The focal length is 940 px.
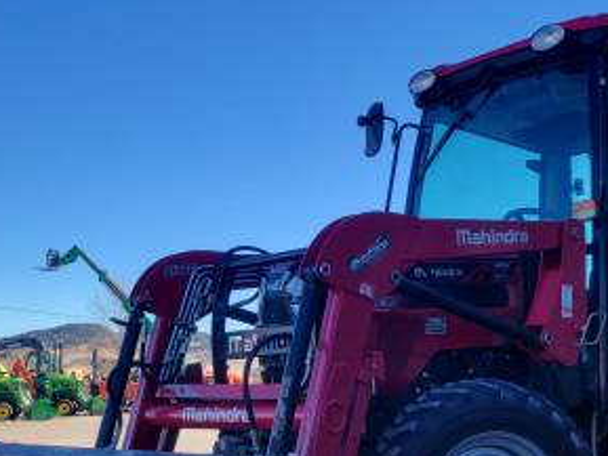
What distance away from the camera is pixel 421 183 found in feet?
18.3

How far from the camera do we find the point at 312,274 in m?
3.79

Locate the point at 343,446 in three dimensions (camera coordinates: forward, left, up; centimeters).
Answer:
(373, -16, -89)

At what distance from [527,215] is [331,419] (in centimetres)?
203

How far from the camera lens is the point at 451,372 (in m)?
4.61

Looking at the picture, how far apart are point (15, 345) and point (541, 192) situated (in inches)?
1089

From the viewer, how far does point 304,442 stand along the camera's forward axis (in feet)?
11.9

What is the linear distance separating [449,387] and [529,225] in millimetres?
1086

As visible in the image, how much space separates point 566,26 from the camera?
189 inches

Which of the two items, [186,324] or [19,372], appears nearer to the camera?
[186,324]

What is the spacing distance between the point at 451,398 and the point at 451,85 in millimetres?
2290

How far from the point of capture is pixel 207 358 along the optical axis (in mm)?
5283

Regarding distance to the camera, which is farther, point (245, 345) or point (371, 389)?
point (245, 345)

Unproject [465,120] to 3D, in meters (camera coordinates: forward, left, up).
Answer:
(5.36, -0.92, 0.61)

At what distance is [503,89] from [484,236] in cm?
119

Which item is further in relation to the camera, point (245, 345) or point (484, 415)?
point (245, 345)

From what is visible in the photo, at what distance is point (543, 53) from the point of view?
16.4 feet

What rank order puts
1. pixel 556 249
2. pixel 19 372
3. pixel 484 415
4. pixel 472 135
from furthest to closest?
pixel 19 372
pixel 472 135
pixel 556 249
pixel 484 415

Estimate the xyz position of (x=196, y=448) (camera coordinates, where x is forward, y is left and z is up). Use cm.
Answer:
(1392, 160, -331)

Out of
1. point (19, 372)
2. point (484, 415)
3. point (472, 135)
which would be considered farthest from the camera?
point (19, 372)

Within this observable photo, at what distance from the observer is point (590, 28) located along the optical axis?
4.78 meters

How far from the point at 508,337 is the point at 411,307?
49cm

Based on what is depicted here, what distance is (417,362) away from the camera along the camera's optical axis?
433cm
